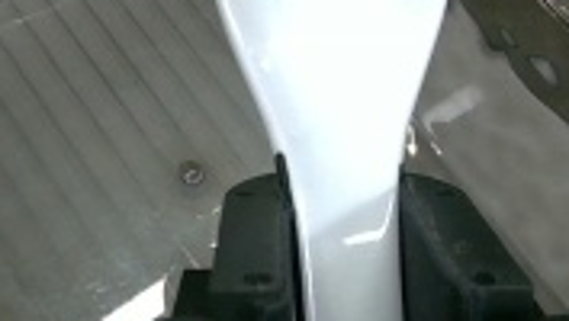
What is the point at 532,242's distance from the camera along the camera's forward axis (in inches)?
8.52

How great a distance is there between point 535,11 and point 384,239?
10.7 centimetres

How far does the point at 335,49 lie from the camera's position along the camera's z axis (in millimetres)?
88

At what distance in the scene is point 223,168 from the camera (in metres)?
0.218

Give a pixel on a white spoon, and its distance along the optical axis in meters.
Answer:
(332, 40), 0.088 meters

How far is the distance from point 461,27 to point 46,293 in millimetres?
137

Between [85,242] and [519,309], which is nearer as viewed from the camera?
[519,309]

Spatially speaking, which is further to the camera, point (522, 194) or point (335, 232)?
point (522, 194)

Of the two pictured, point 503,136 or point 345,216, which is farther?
point 503,136

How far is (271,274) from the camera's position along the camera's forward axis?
78 millimetres

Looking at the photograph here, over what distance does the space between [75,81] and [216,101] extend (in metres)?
0.045

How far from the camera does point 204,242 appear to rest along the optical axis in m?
0.206

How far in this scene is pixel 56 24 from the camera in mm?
232

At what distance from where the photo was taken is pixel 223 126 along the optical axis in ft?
0.739

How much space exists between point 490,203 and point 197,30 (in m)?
0.113

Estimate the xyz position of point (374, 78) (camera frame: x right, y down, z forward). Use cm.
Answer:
(1.1, -1.0, 8.9)

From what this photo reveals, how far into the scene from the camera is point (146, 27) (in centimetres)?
23.8

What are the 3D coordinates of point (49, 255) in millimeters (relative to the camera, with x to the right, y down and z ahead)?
(-66, 27, 196)
